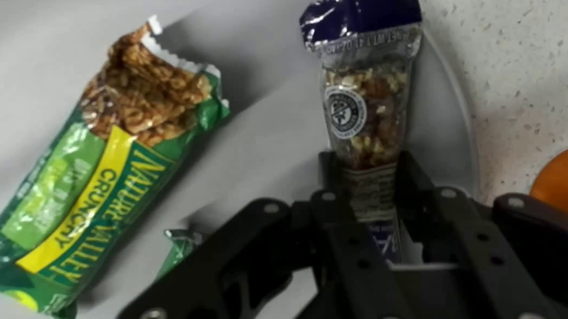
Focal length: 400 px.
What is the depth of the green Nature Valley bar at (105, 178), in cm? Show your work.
True span ≈ 4.1 cm
Endpoints: (54, 139), (146, 209)
Span in the image = √((146 − 54)² + (209 − 139)²) = 116 px
Distance = focal length × true span / span in the image = 400 × 4.1 / 116 = 14.1 cm
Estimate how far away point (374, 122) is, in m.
0.144
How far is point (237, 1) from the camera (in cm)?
15.4
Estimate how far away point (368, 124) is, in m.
0.144
